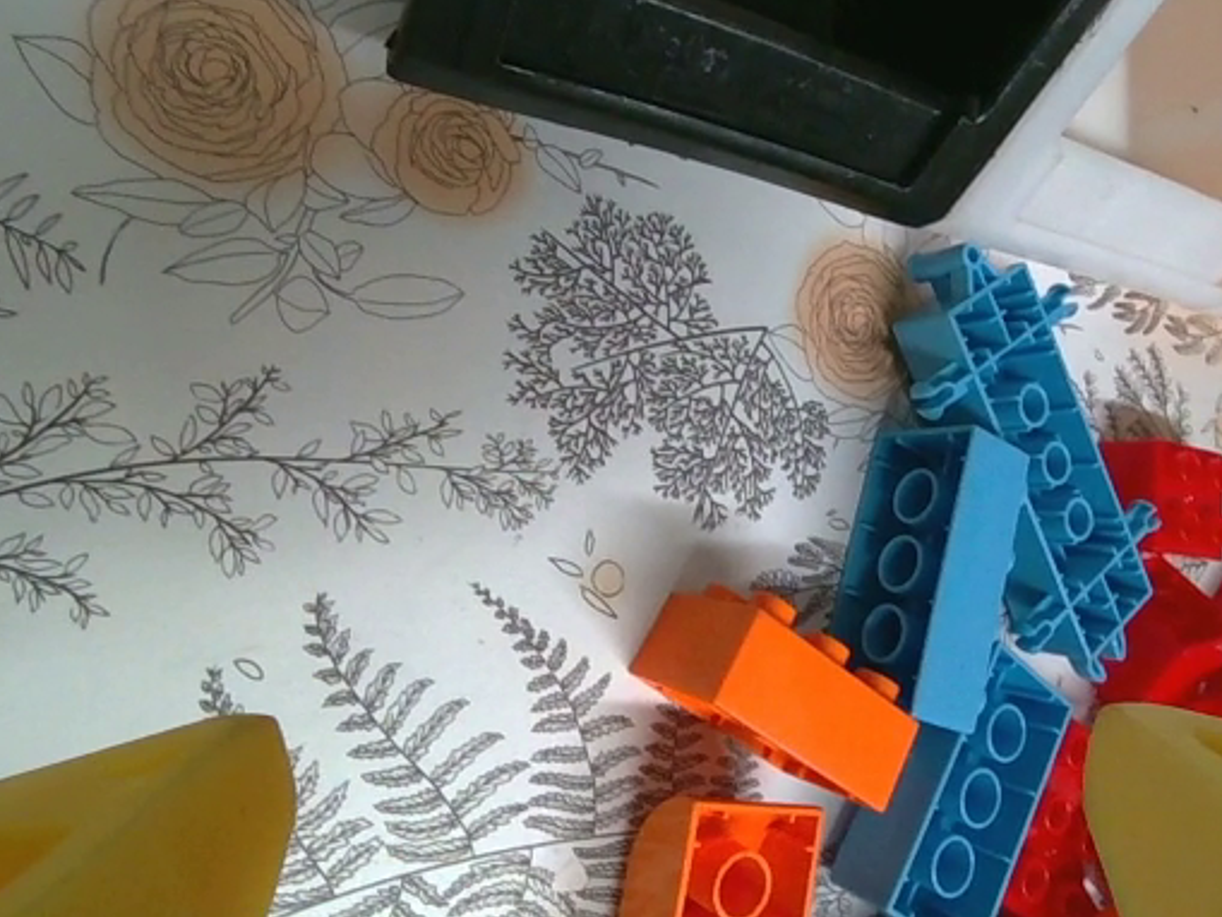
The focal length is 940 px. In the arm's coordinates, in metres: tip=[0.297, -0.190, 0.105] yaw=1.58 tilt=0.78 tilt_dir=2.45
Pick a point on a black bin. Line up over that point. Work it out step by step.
Black bin: at (824, 13)
Where the gripper would land: (419, 651)
Error right in the picture ≈ 0.092 m
Error up in the picture ≈ 0.144 m
Picture right, in the arm's axes = (cos(yaw), sin(yaw)) = (cos(1.58), sin(1.58)) = (-0.009, 1.000)
Picture up, in the arm's axes = (-sin(yaw), cos(yaw)) = (-1.000, -0.009)
Move = error right × picture right + error up × picture up = 0.092 × (-0.009, 1.000) + 0.144 × (-1.000, -0.009) = (-0.145, 0.091) m
Goal = tip + move = (0.297, -0.190) + (-0.145, 0.091) = (0.152, -0.099) m
Length of the move = √((-0.145)² + 0.091²) = 0.171 m
Lined up before the move (within 0.02 m)? 0.171 ≥ 0.02, so no
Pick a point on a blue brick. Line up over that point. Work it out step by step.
Blue brick: at (942, 498)
Where the gripper would land: (419, 651)
Error right in the picture ≈ 0.108 m
Error up in the picture ≈ 0.027 m
Picture right, in the arm's axes = (cos(yaw), sin(yaw)) = (cos(1.58), sin(1.58)) = (-0.009, 1.000)
Picture up, in the arm's axes = (-sin(yaw), cos(yaw)) = (-1.000, -0.009)
Move = error right × picture right + error up × picture up = 0.108 × (-0.009, 1.000) + 0.027 × (-1.000, -0.009) = (-0.028, 0.108) m
Goal = tip + move = (0.297, -0.190) + (-0.028, 0.108) = (0.269, -0.082) m
Length of the move = √((-0.028)² + 0.108²) = 0.112 m
Lined up before the move (within 0.02 m)? 0.112 ≥ 0.02, so no
